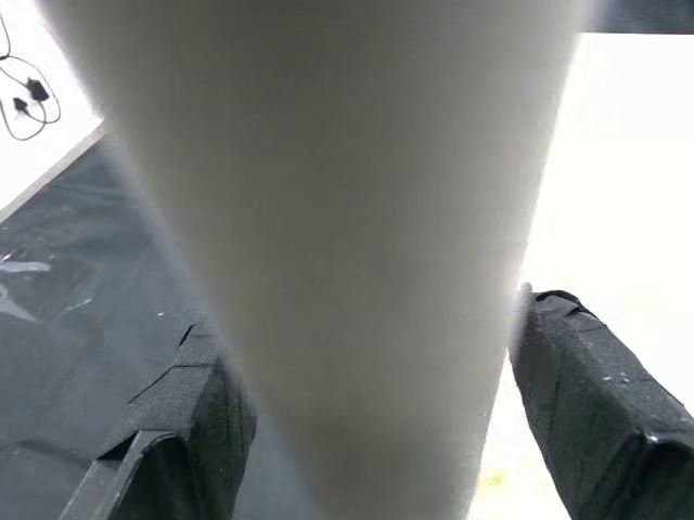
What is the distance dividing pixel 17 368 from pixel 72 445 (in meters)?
0.079

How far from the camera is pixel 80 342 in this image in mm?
303

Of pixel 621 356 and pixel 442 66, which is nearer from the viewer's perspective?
pixel 442 66

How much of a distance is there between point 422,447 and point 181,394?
39mm

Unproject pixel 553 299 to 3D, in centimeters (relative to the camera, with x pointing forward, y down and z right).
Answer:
(8.4, 0.9, 3.9)

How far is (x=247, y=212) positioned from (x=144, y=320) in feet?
0.969

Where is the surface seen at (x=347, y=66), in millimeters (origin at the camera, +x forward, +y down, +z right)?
(42, -18, 0)

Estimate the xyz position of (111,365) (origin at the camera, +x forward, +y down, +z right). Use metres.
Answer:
(0.288, 0.074, -0.156)

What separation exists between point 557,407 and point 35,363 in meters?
0.332

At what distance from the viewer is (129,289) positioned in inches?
13.15

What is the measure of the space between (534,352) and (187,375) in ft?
0.198

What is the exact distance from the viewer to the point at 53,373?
0.942ft

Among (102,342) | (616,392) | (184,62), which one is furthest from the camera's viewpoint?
(102,342)

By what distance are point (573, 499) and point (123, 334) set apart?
0.999 feet

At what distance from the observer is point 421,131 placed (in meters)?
0.047

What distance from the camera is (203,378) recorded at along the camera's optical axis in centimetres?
6.8

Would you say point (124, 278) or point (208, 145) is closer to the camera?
point (208, 145)

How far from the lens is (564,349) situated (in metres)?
0.072

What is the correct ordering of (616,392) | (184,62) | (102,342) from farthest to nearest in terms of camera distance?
(102,342)
(616,392)
(184,62)

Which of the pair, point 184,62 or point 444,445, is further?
point 444,445

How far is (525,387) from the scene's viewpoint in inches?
3.32

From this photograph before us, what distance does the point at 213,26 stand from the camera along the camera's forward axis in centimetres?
4.0

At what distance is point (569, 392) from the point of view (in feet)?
0.233
